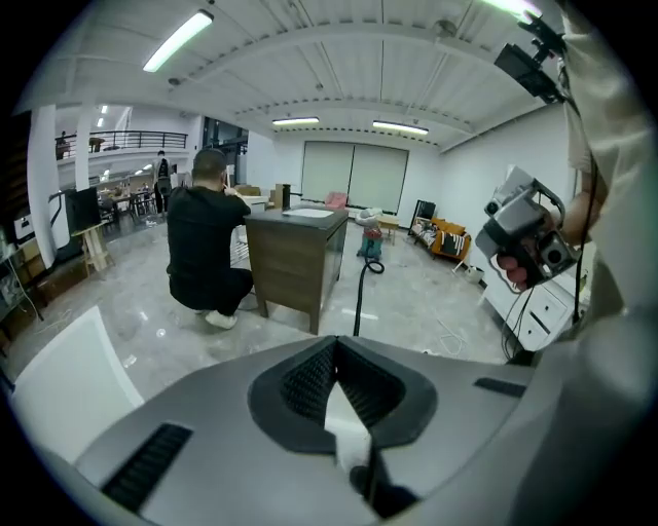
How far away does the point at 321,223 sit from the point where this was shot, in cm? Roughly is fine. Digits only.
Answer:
76
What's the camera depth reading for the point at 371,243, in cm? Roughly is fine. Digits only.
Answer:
224
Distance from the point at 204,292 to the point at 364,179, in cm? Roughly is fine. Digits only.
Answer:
528
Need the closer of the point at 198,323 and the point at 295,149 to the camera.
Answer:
point at 198,323
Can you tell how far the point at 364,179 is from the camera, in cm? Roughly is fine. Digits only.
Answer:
474
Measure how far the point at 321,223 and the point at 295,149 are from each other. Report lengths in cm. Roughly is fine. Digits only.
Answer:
552
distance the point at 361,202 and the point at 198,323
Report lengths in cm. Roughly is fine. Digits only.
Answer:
525
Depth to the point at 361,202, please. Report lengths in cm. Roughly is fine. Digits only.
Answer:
508
